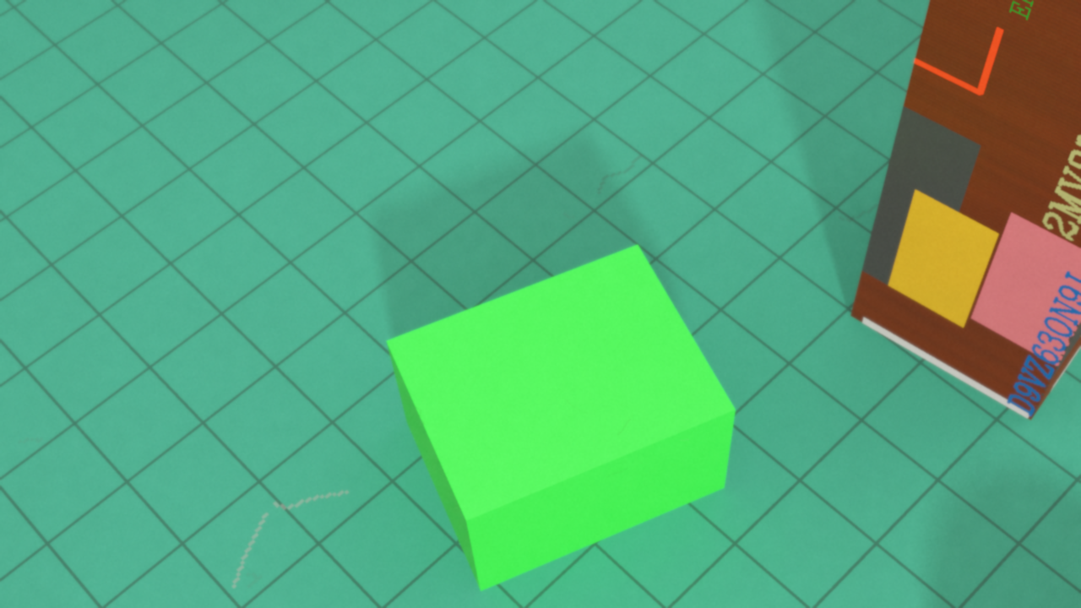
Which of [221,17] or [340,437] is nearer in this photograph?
[340,437]

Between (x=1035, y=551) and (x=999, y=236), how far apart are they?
0.174 ft

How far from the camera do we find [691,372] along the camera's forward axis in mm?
220

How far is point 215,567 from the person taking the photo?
0.234 metres

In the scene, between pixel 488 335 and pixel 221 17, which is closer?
pixel 488 335

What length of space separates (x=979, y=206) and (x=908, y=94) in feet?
0.069

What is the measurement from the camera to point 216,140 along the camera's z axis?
0.285 metres

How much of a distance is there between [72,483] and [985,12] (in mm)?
165

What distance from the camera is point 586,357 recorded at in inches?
8.74

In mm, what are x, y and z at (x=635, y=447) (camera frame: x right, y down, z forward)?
(14, 21, 213)

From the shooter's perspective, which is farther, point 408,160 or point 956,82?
point 408,160

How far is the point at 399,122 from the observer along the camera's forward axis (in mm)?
285

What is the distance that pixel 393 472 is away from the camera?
24.2 centimetres

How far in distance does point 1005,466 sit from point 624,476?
2.66 inches

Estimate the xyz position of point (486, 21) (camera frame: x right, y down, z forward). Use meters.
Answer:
(-0.011, -0.059, 0.300)

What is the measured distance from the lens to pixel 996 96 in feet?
0.639

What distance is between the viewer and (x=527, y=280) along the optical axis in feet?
0.862

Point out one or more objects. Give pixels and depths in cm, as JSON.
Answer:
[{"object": "block", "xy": [562, 414], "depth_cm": 21.7}]
